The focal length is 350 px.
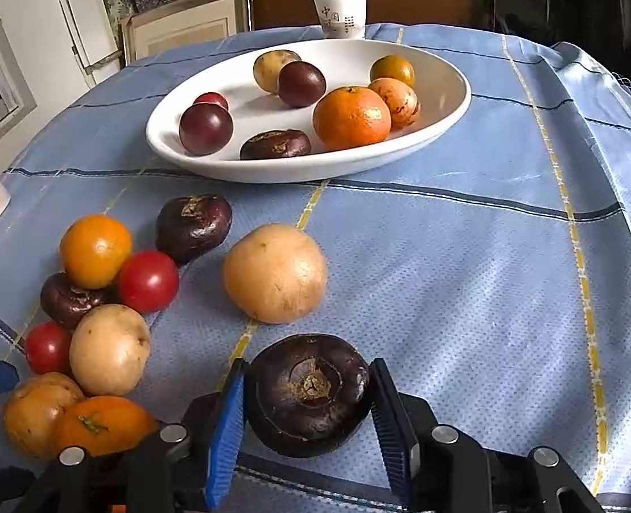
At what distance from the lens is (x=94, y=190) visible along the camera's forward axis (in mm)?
263

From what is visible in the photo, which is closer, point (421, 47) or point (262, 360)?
point (262, 360)

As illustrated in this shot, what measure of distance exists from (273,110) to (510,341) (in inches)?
10.13

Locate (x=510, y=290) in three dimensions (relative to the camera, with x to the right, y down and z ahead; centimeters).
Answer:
(9.4, 1.5, 15.0)

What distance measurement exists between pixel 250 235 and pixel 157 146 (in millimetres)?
120

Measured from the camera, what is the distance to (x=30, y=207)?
277mm

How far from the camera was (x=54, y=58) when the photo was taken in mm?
976

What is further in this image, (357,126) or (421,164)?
(421,164)

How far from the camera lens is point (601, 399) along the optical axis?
0.328 feet

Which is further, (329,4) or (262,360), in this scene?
(329,4)

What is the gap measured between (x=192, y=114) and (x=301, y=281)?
162 millimetres

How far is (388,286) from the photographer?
16.2 centimetres

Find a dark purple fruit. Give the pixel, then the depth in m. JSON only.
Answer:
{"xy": [309, 392], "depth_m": 0.104}

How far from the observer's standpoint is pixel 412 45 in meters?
0.41

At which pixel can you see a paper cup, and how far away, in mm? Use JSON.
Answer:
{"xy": [339, 13], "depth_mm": 373}

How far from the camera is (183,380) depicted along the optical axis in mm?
141

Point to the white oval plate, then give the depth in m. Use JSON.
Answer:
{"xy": [309, 173], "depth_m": 0.187}

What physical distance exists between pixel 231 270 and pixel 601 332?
0.18m

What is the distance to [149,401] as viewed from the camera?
0.444 feet

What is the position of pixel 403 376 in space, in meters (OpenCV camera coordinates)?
(0.035, 0.047, 0.131)
